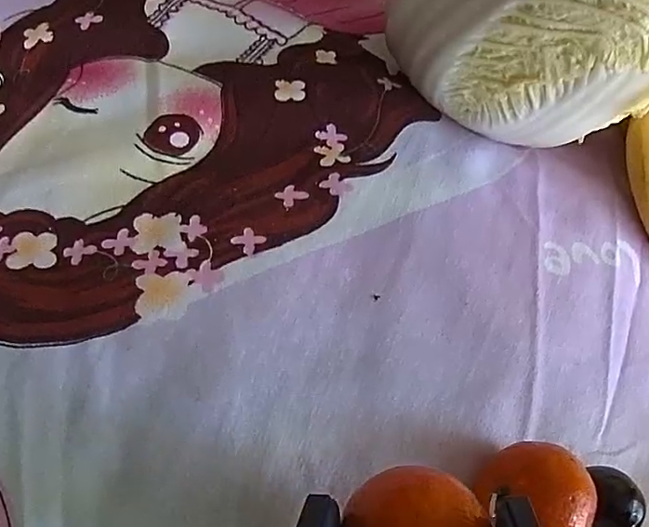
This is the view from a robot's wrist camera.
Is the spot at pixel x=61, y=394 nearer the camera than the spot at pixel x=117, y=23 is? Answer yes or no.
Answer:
Yes
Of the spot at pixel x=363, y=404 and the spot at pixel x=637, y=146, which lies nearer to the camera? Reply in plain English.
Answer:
The spot at pixel x=363, y=404 is nearer.
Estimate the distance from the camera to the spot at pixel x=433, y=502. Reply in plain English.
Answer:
Around 4.3 inches.
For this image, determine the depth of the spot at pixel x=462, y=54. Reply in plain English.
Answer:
Close to 7.6 inches.
